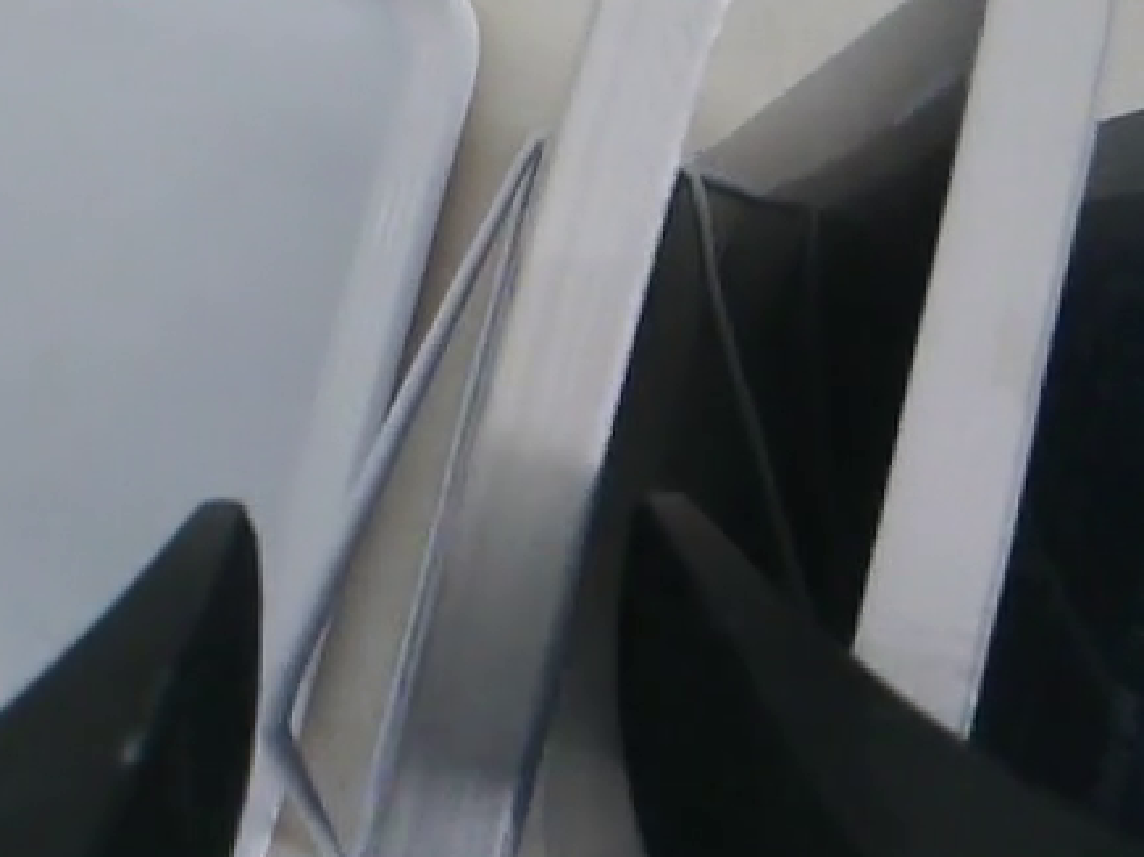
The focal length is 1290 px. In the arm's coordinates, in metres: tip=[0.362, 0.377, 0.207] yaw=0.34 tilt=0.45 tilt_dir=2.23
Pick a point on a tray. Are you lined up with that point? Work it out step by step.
Tray: at (56, 235)
Where the gripper would land: (439, 591)
Offset right in the picture ≈ -0.132 m
Offset up in the picture ≈ 0.050 m
Picture right, in the arm's axes = (cos(yaw), sin(yaw)) = (cos(0.34), sin(0.34)) = (0.943, 0.333)
Picture up, in the arm's axes = (-sin(yaw), cos(yaw)) = (-0.333, 0.943)
Move = offset right * picture right + offset up * picture up = -0.132 * (0.943, 0.333) + 0.050 * (-0.333, 0.943) = (-0.141, 0.003) m
Goal = tip + move = (0.362, 0.377) + (-0.141, 0.003) = (0.221, 0.380) m
Length of the move = sqrt((-0.141)^2 + 0.003^2) = 0.141 m
Lined up (within 0.02 m)? 0.141 >= 0.02, so no
